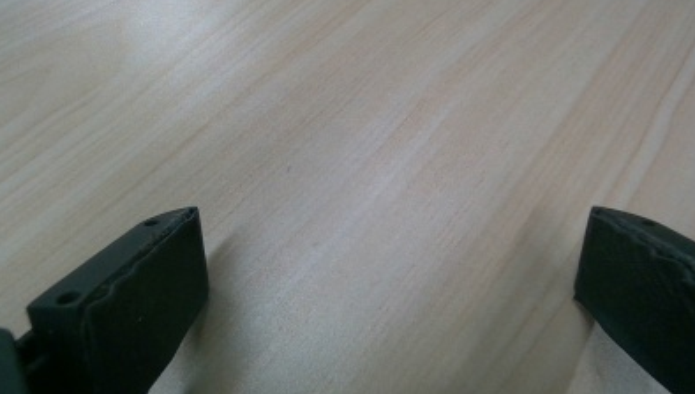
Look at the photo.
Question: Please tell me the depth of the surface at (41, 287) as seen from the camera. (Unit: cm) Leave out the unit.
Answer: 10.1

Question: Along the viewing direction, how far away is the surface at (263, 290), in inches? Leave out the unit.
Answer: 4.0

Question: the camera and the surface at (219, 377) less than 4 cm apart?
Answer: No

